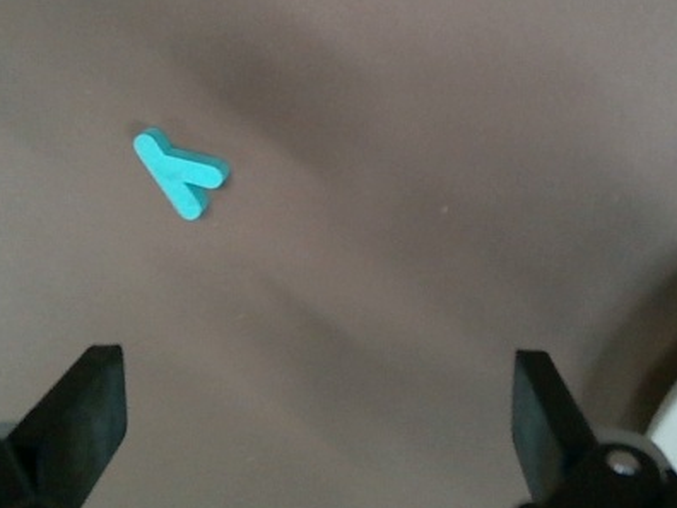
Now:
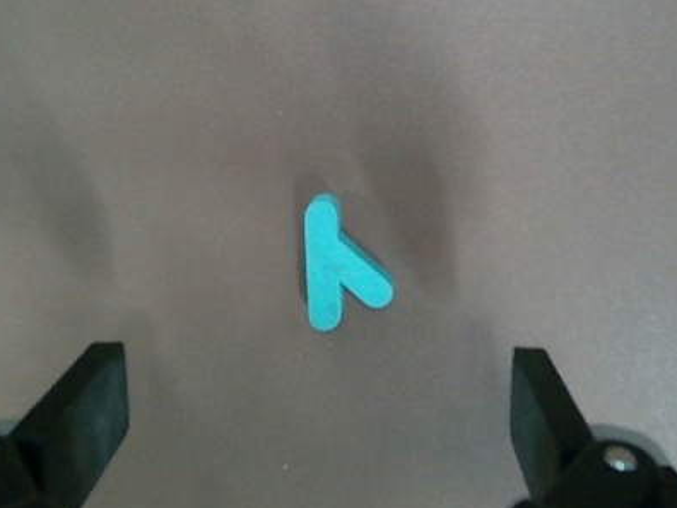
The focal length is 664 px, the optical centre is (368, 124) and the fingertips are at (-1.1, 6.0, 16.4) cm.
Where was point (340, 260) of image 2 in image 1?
[176, 167]
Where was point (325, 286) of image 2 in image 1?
[176, 189]
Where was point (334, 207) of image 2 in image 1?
[151, 136]
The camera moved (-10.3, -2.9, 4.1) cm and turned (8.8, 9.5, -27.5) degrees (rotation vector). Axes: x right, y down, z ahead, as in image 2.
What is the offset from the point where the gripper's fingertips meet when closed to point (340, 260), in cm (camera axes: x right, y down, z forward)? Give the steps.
In image 1: (176, 167)
Lens distortion: small
Corrected for the turn = (176, 167) rotated by (-8.8, -9.5, 27.5) degrees = (28, 144)
Parallax in x = 28 - 340 = -312 px
Pixels from centre = 28 - 368 = -340 px
Depth = (focal length * move right - pixels from centre * move ahead) / parallax = (664 * (-10.3) - (-340) * 4.1) / (-312) = (-6839.2 - (-1394)) / (-312) = -5445.2 / (-312) = 17.5 cm
Right of the camera = (x - centre x) * depth / focal length = (340 - 368) * 17.5 / 664 = -0.7 cm
Down from the camera = (y - centre y) * depth / focal length = (260 - 124) * 17.5 / 664 = 3.6 cm
Offset = (right, down, depth) - fingertips = (-0.7, 3.6, 17.5) - (-1.1, 6.0, 16.4) = (0.4, -2.4, 1.1) cm
Between the fingers? no
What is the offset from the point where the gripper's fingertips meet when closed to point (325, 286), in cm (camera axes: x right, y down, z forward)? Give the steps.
In image 1: (176, 189)
Lens distortion: small
Corrected for the turn = (176, 189) rotated by (-8.8, -9.5, 27.5) degrees = (15, 165)
Parallax in x = 15 - 325 = -310 px
Pixels from centre = 15 - 368 = -353 px
Depth = (focal length * move right - pixels from centre * move ahead) / parallax = (664 * (-10.3) - (-353) * 4.1) / (-310) = (-6839.2 - (-1447.3)) / (-310) = -5391.9 / (-310) = 17.4 cm
Right of the camera = (x - centre x) * depth / focal length = (325 - 368) * 17.4 / 664 = -1.1 cm
Down from the camera = (y - centre y) * depth / focal length = (286 - 124) * 17.4 / 664 = 4.2 cm
Offset = (right, down, depth) - fingertips = (-1.1, 4.2, 17.4) - (-1.1, 6.0, 16.4) = (0.0, -1.8, 1.0) cm
Between the fingers? maybe
